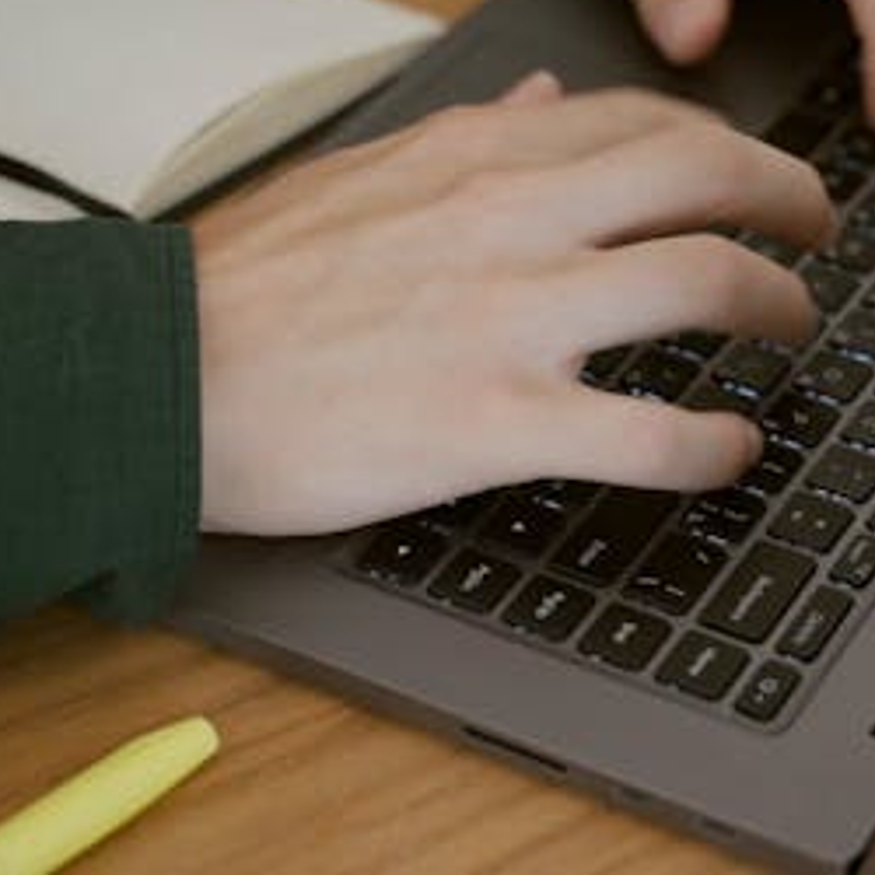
Point (309, 197) from the keyboard key at (614, 533), distance? Tell me briefly.

roughly 0.14 m

What depth would a depth sensor at the camera report for the keyboard key at (614, 533)? Tell me briefly.

The depth is 0.80 m.

Estimate the distance from the camera to the laptop keyboard at (827, 404). Tell me briefly.

Looks like 0.84 m.

Checking: how far is point (306, 635) from the laptop keyboard at (827, 404)? Tell me briefly.

Just about 0.16 m.

Looking at this photo, would you say point (306, 635) is nearer to the camera than point (264, 64)?

yes

